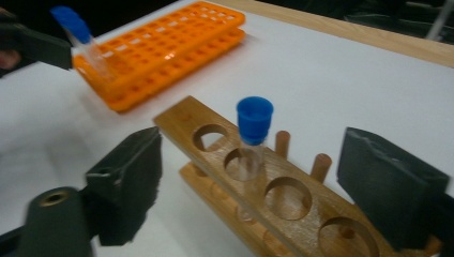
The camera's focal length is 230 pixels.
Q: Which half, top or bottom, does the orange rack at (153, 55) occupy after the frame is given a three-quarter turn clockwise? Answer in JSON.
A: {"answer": "bottom"}
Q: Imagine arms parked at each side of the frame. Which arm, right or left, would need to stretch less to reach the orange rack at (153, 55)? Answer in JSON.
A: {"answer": "left"}
